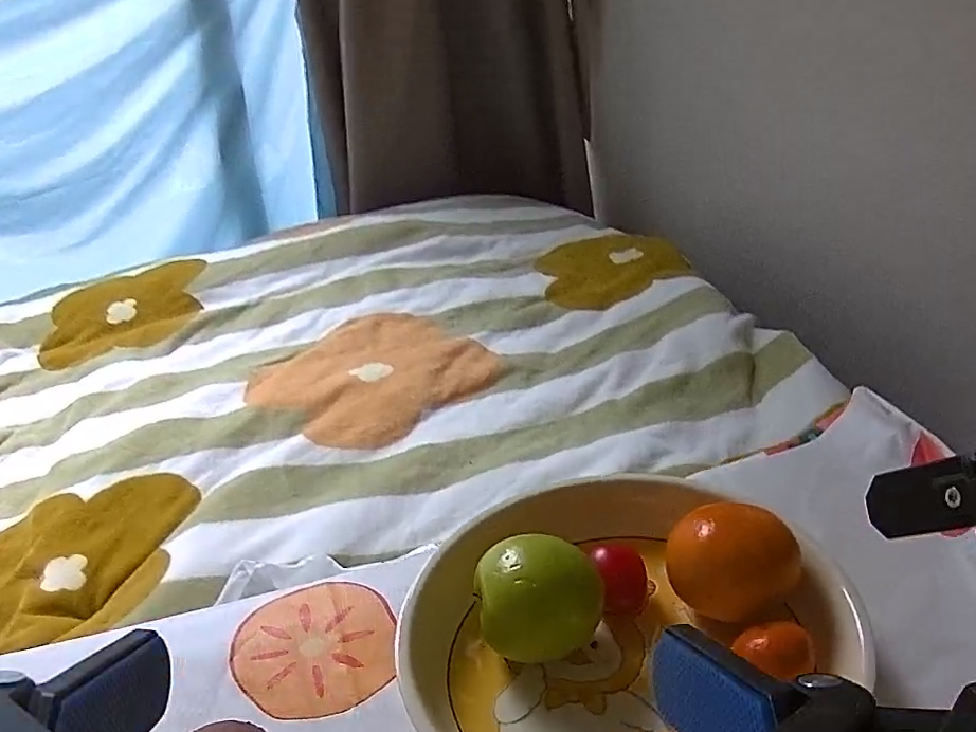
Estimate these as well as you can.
Put a dot at the midpoint of the green apple and the larger round orange at pixel (732, 557): is the green apple to the dot's left or right?
left

To slide the green apple horizontally in the image until it touches the larger round orange at pixel (732, 557), which way does the green apple move, right or left?
right

